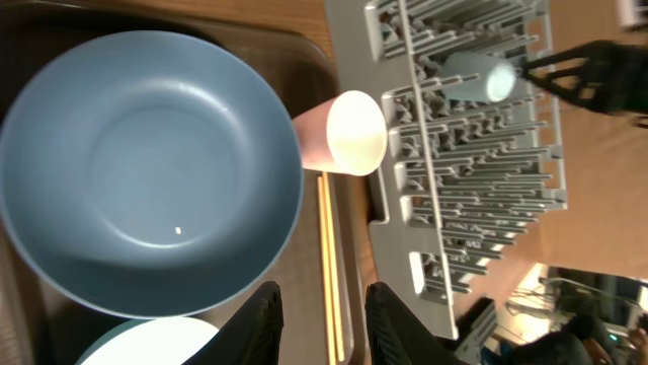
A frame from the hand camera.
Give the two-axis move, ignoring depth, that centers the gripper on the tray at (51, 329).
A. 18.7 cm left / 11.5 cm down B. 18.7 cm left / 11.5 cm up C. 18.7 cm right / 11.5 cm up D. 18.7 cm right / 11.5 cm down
A
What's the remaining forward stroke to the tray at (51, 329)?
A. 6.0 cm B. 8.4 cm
B
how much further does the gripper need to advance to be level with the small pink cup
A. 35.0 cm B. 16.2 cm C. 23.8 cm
C
